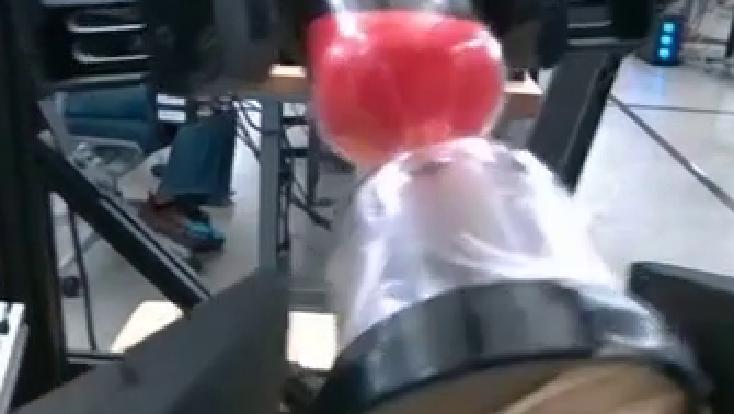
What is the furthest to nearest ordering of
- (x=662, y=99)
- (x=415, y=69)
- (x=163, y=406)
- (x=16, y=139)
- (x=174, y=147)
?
(x=662, y=99), (x=174, y=147), (x=16, y=139), (x=415, y=69), (x=163, y=406)

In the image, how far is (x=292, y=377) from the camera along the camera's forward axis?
1.809ft

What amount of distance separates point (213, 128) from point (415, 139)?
7.517 ft

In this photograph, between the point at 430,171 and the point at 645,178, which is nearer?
the point at 430,171

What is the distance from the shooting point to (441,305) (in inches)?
3.17

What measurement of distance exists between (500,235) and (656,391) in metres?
0.025

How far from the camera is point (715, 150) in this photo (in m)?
4.072

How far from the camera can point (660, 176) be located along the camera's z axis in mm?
3675

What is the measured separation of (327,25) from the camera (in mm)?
133

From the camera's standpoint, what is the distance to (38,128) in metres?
0.490

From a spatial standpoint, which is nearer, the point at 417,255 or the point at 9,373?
the point at 417,255

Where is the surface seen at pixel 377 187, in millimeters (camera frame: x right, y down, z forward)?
(2, -3, 102)

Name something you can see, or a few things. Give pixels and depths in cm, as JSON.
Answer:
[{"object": "timer", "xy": [404, 71], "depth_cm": 11.8}]

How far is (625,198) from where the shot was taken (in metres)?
3.384

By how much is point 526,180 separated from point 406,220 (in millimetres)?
19

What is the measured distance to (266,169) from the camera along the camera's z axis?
1.916 m

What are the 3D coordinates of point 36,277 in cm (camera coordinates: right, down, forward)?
(-24.0, 5.0, 53.2)

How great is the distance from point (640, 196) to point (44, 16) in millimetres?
3522
